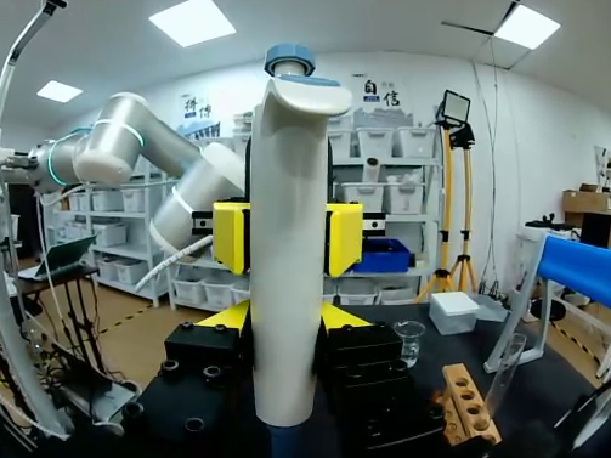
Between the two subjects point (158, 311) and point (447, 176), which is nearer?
point (447, 176)

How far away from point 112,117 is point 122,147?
0.07m

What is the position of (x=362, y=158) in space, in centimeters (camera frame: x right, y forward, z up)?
(42.0, 178.5, 50.6)

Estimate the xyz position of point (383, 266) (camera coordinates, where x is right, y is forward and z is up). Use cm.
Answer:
(56.9, 180.6, -27.9)

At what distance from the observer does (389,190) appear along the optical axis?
5.886ft

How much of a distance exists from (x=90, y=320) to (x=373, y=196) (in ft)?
8.89

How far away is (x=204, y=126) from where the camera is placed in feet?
8.21

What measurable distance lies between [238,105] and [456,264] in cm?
262.4

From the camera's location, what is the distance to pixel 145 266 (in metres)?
2.58

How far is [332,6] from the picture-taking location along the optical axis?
4.853 ft

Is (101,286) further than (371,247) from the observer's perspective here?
Yes

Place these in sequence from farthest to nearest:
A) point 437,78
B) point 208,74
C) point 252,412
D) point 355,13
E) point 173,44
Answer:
point 208,74 → point 437,78 → point 173,44 → point 355,13 → point 252,412

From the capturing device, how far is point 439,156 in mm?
1719

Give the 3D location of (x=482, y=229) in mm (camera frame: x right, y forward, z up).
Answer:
(1815, 2163, -35)

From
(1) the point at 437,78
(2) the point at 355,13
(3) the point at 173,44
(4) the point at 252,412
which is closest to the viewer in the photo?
(4) the point at 252,412

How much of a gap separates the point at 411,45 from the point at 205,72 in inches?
91.58

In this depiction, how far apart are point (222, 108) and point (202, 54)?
682 millimetres

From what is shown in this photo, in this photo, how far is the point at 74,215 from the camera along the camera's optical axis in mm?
2748

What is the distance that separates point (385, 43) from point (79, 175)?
8.822ft

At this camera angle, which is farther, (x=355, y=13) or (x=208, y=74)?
(x=208, y=74)

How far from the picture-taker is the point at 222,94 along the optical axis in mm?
2441

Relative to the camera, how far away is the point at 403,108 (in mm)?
2184

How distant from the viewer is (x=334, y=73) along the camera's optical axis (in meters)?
2.24
